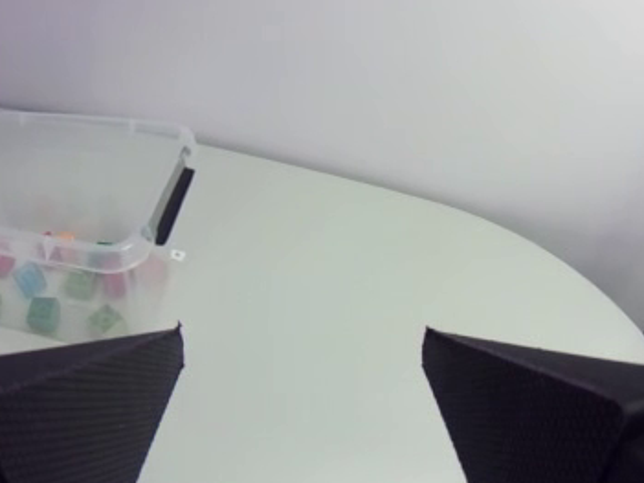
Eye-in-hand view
### Distance from the container at (50, 199) to the point at (494, 248), in cm? Roughly is fine.
64 centimetres.

### Distance from the point at (600, 305) to the point at (103, 190), in cm? Roughly is fine.
74 centimetres.

### Distance from the point at (481, 432) to the point at (167, 482), in cm? Roughly is fine.
32 centimetres.

### Distance from the point at (455, 13) to the point at (521, 186), in cm? Roughly is fine.
32 centimetres.

### I'd like the distance from the camera to the point at (455, 13). I need it in cm. Roughly is fine.
50 centimetres.

### For the point at (481, 432) and the container at (50, 199), which is farther from the camera?
The container at (50, 199).

### distance camera the point at (521, 186)
I need it in cm. Roughly is fine.
66 centimetres.

### Compute the depth of the point at (600, 305) in camera coordinates. I need it in cm. Roughly is fine.
58 centimetres.

